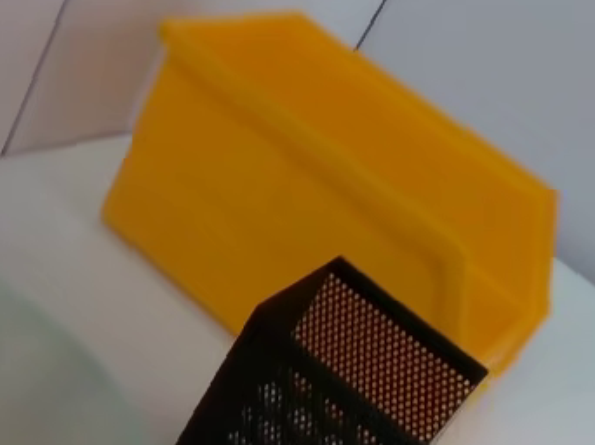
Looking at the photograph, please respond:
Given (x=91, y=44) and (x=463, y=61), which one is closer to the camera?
(x=91, y=44)

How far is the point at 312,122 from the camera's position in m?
0.61

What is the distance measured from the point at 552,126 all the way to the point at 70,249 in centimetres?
45.0

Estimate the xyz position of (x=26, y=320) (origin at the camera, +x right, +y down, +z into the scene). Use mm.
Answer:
(-100, 37, 391)

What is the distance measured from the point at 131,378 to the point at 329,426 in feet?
0.49

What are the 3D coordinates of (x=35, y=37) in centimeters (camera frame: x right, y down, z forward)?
(-13.2, -9.3, 52.4)

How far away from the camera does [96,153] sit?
0.62 metres

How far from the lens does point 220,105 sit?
0.50 metres

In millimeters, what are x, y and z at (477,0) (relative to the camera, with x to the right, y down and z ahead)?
(142, -176, 844)

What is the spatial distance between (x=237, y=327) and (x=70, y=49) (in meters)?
0.17

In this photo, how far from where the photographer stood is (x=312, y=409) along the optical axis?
353 mm

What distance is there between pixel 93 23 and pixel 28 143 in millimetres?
78

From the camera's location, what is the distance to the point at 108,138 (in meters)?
0.65

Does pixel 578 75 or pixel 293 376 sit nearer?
pixel 293 376

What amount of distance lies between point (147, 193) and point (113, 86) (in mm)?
106

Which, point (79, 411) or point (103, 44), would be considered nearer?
point (79, 411)

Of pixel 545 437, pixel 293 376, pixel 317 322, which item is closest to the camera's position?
pixel 293 376

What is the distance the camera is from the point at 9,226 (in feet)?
1.71

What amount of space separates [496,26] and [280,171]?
0.41 m

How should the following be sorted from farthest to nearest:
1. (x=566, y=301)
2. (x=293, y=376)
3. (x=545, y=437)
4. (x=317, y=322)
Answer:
(x=566, y=301), (x=545, y=437), (x=317, y=322), (x=293, y=376)

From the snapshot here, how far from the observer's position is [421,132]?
58.3cm

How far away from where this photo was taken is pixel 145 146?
20.81 inches

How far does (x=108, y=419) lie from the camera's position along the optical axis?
0.37 meters
